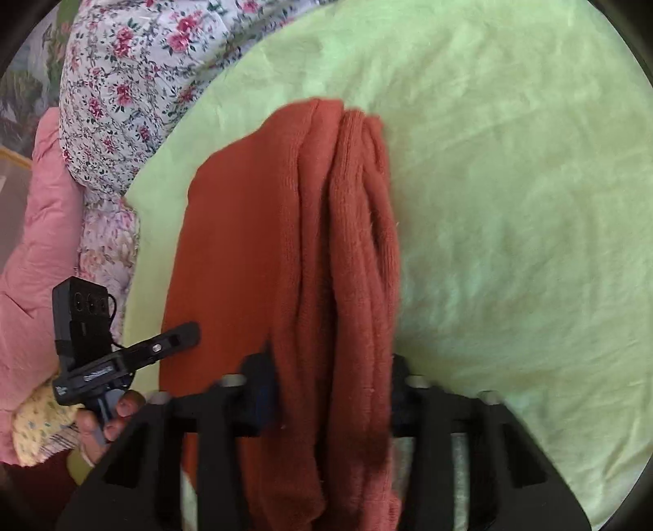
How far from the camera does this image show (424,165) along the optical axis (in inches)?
4.49

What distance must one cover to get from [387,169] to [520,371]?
113 mm

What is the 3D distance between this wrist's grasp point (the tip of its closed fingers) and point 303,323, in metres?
0.039

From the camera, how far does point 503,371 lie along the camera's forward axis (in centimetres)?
7.0

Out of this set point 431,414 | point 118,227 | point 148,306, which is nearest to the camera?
point 431,414

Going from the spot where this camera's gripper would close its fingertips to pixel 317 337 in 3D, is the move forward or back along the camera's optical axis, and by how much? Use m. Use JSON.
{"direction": "back", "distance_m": 0.036}

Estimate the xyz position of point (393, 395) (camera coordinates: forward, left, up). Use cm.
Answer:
(7.8, -2.4, -4.5)

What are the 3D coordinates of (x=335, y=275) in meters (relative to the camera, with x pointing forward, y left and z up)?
(0.094, -0.004, -0.003)

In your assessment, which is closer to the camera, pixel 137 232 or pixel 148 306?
pixel 148 306

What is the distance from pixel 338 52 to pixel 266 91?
0.087 metres

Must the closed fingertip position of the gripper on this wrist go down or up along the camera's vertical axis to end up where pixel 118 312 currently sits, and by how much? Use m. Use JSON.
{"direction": "down", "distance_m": 0.085}

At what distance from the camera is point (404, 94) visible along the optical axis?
0.129 metres

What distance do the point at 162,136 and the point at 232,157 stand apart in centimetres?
28.7

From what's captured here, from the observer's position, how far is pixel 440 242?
0.102 m

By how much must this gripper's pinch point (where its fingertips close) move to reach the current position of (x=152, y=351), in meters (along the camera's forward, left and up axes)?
(0.022, 0.132, -0.027)

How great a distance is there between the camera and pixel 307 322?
0.095 m

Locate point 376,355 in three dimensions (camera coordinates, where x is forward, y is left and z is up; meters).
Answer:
(0.084, -0.019, -0.031)

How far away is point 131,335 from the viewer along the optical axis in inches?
17.17

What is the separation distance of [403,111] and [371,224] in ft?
0.292

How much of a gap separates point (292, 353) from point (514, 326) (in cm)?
8.7

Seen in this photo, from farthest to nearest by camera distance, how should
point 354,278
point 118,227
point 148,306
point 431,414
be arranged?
point 118,227 > point 148,306 > point 354,278 > point 431,414

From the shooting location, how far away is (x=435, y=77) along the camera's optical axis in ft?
0.371

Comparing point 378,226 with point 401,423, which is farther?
point 378,226

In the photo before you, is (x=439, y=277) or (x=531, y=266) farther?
(x=439, y=277)

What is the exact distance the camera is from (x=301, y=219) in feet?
0.345

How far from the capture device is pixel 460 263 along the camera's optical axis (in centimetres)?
9.4

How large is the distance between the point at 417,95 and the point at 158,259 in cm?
45.8
